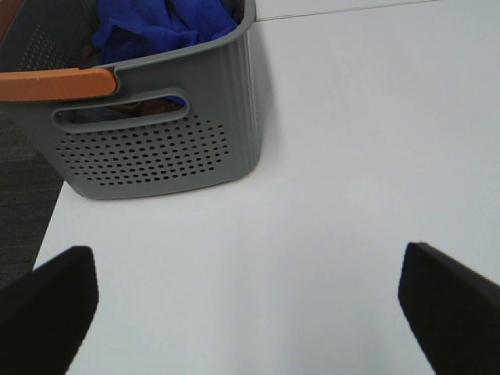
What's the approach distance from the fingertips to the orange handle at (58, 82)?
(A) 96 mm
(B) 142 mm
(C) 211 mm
C
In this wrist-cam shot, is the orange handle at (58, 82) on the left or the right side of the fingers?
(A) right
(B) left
B
